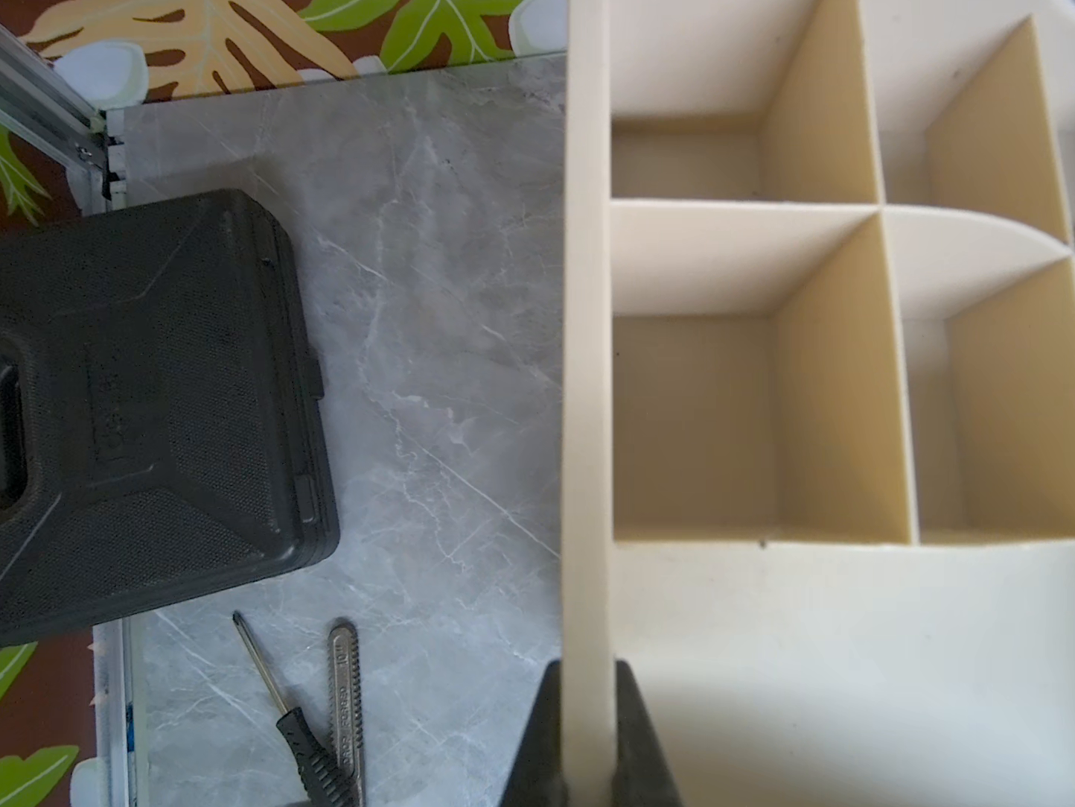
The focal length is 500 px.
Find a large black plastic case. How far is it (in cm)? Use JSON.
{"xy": [122, 323], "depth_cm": 30.3}
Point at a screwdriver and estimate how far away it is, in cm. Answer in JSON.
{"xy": [326, 782], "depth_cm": 30.7}
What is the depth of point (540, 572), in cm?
35.4
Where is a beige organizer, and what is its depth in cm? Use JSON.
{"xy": [951, 291], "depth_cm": 14.3}
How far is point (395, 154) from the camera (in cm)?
39.8
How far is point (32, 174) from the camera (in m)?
0.382
